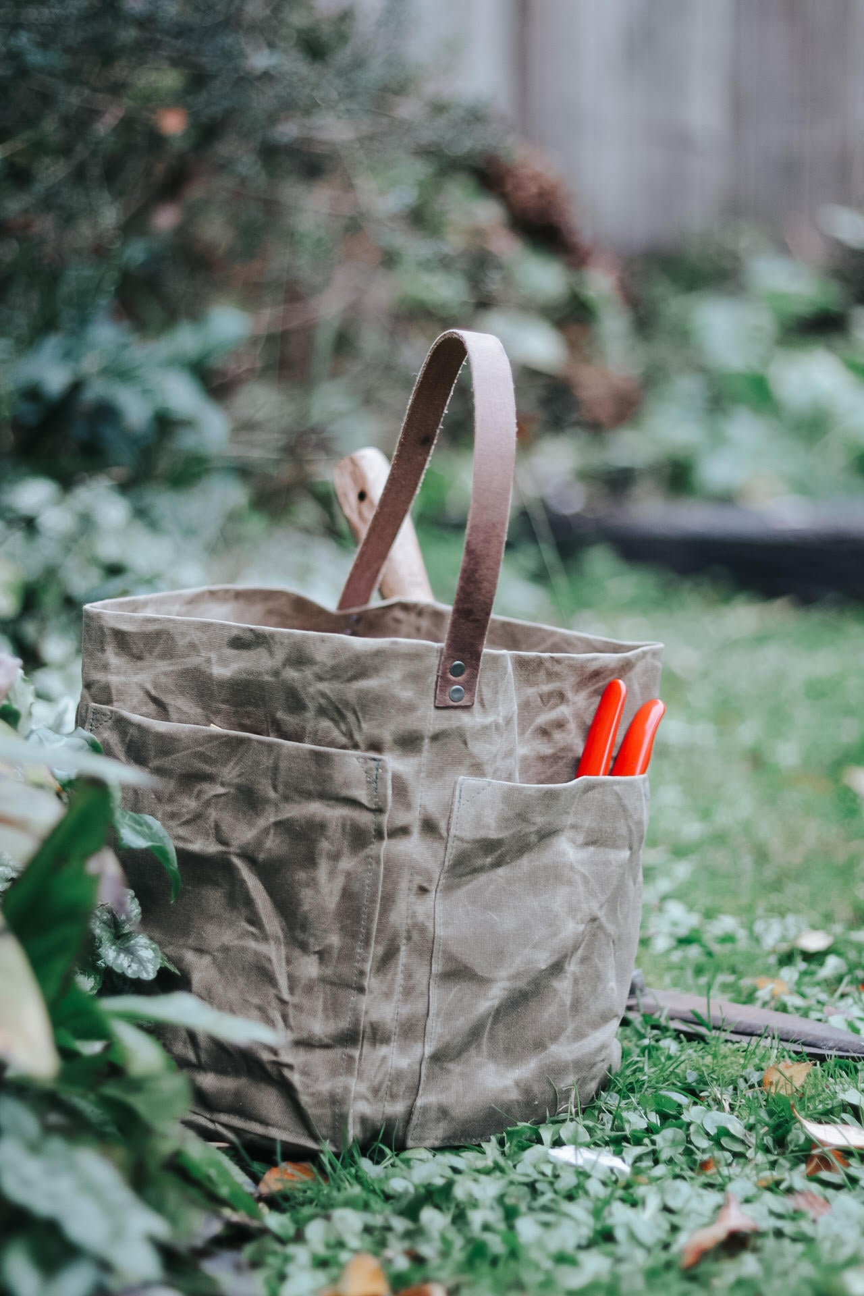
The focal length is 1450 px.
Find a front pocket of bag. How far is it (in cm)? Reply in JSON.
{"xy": [263, 907], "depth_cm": 74.7}
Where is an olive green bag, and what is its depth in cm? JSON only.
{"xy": [385, 825], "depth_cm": 72.3}
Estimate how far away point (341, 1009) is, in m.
0.728
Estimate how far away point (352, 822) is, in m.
0.728
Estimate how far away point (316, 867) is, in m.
0.732
